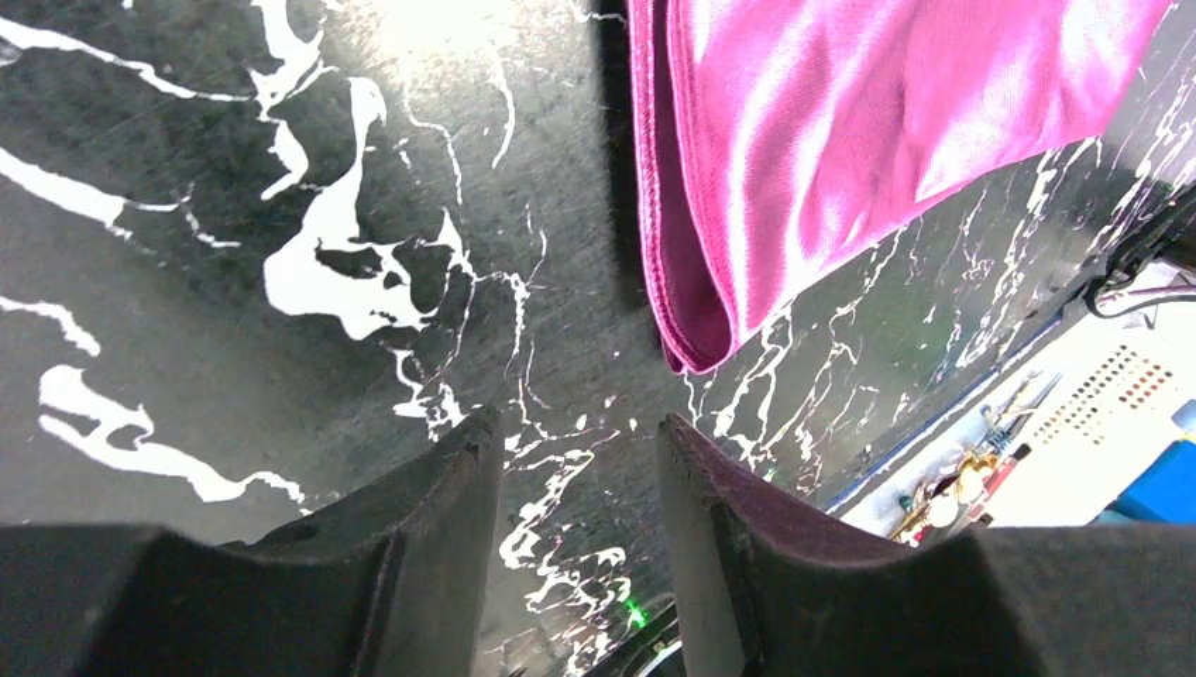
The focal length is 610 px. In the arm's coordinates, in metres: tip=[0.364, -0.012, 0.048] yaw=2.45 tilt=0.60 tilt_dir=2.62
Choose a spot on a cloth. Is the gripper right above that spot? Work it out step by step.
Cloth: at (828, 109)
Spot straight below the gripper: (514, 341)
Offset right in the image ~ 0.093 m
Offset up in the image ~ 0.048 m
Image right, in the arm's axes = (cos(yaw), sin(yaw)) = (cos(2.45), sin(2.45)) = (-0.770, 0.638)
Image up, in the arm's axes = (-sin(yaw), cos(yaw)) = (-0.638, -0.770)
Move = offset right * image right + offset up * image up = 0.093 * (-0.770, 0.638) + 0.048 * (-0.638, -0.770) = (-0.102, 0.022) m
New position = tip + move = (0.364, -0.012) + (-0.102, 0.022) = (0.262, 0.010) m
Length of the move = sqrt((-0.102)**2 + 0.022**2) = 0.104 m
Lined up (within 0.02 m)? 0.104 >= 0.02, so no
